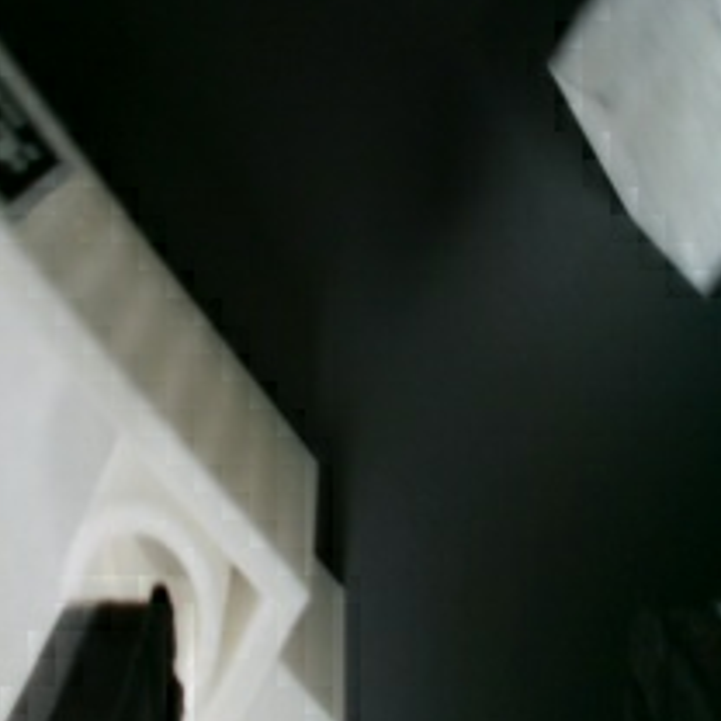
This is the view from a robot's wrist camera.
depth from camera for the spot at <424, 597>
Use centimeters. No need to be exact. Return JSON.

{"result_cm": 16}

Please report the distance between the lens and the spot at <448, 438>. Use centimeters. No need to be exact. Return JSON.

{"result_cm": 14}

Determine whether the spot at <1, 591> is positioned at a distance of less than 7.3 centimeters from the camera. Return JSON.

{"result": false}

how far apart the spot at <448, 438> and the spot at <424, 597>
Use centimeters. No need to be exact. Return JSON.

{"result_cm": 3}

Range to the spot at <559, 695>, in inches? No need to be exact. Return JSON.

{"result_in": 7}

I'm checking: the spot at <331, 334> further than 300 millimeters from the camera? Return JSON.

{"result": false}

